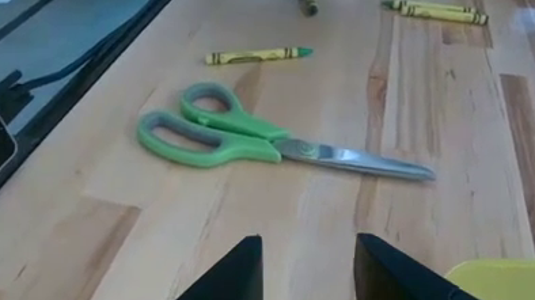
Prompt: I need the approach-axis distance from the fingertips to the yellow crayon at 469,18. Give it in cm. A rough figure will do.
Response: 35 centimeters

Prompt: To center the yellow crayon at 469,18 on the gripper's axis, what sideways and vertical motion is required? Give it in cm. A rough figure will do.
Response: right: 18 centimeters, then up: 5 centimeters

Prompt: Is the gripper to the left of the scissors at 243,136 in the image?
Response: no

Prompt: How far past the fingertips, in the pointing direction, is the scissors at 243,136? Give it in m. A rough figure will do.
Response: 0.18 meters

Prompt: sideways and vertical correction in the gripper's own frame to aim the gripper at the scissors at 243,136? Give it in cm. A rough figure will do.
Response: left: 2 centimeters, then down: 2 centimeters

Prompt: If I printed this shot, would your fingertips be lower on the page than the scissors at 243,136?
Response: yes

